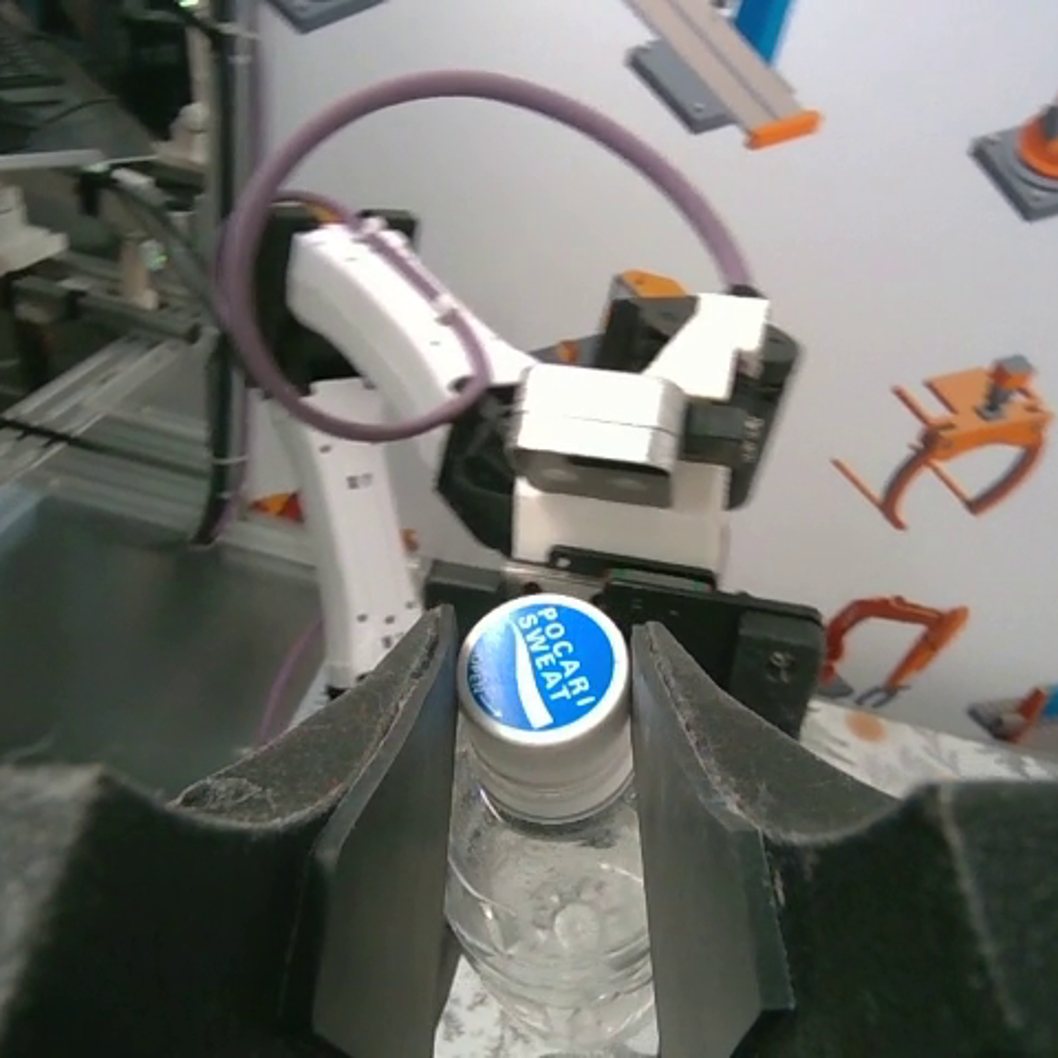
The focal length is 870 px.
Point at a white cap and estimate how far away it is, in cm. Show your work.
Position in the image: (545, 671)
Endpoints: (542, 596), (548, 821)
Span in pixels = sqrt((548 - 542)^2 + (821 - 596)^2) = 225 px
Actual span ≈ 3.7 cm
Distance = focal length * actual span / span in pixels = 870 * 3.7 / 225 = 14.3 cm
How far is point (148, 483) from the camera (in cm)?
91.3
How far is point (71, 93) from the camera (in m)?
0.662
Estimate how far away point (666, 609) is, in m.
0.239
